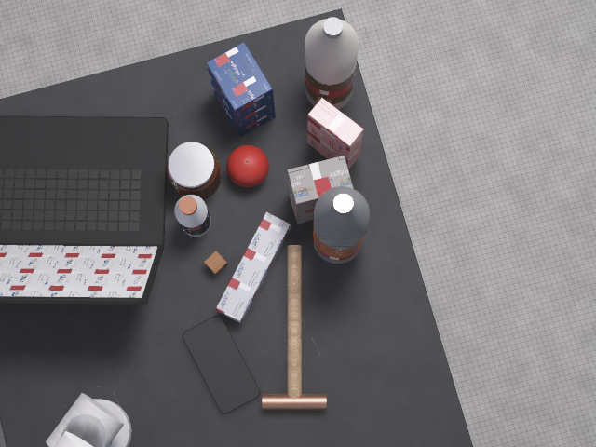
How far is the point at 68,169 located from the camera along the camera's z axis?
1.99 meters

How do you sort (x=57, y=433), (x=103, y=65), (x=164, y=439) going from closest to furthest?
1. (x=57, y=433)
2. (x=164, y=439)
3. (x=103, y=65)

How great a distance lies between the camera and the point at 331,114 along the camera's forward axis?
1822mm

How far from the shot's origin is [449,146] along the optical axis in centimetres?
274.5

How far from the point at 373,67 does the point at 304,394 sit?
1.13 meters

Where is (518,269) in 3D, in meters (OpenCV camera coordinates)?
(0.534, 0.112, 2.686)

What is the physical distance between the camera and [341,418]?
6.277 ft

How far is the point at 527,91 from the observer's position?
277.0 cm

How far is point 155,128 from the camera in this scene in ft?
6.57

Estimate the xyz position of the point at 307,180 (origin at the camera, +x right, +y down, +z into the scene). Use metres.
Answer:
(0.016, -0.071, 1.814)

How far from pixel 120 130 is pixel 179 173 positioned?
17.8 centimetres

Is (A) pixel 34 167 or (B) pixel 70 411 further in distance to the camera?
(A) pixel 34 167

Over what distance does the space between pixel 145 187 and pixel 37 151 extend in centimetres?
20.8

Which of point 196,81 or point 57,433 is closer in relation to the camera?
point 57,433

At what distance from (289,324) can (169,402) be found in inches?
9.72

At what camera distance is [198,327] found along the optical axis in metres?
1.94

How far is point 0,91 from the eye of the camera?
2.78m
